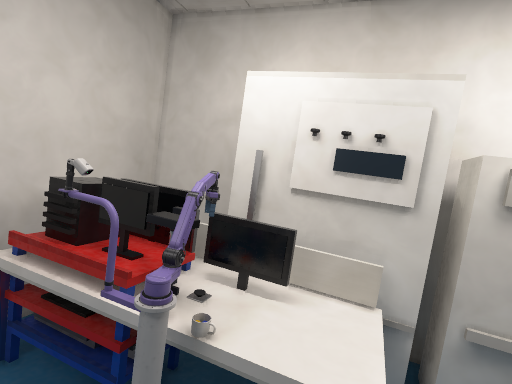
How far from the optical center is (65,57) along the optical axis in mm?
2501

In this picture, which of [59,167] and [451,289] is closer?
[451,289]

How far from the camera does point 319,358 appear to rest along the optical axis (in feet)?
4.341

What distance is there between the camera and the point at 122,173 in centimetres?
326.9

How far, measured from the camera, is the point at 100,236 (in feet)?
6.914

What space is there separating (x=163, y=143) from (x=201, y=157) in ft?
1.926

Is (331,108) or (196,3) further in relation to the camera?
(196,3)

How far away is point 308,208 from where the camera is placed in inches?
87.17

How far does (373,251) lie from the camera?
205.1 cm

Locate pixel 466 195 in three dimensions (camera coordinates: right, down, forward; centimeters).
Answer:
(149.2, 2.5, 208.1)

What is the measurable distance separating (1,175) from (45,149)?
37.9 cm

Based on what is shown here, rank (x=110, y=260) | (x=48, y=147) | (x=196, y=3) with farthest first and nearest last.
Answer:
(x=196, y=3)
(x=48, y=147)
(x=110, y=260)

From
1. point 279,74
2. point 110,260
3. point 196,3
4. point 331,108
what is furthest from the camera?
point 196,3

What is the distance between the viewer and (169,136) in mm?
3646

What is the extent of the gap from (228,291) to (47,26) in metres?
2.494

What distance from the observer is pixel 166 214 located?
1.668m

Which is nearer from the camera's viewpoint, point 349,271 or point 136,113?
point 349,271

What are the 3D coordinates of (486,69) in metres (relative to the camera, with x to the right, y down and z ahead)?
(1.908, -1.014, 2.430)

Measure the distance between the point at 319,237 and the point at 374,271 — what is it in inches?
17.70

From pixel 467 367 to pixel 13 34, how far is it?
3927 millimetres

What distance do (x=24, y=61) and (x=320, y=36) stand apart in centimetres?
256.1

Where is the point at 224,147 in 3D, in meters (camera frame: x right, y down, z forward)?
(-0.361, -0.510, 3.363)

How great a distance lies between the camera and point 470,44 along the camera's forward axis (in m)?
2.466
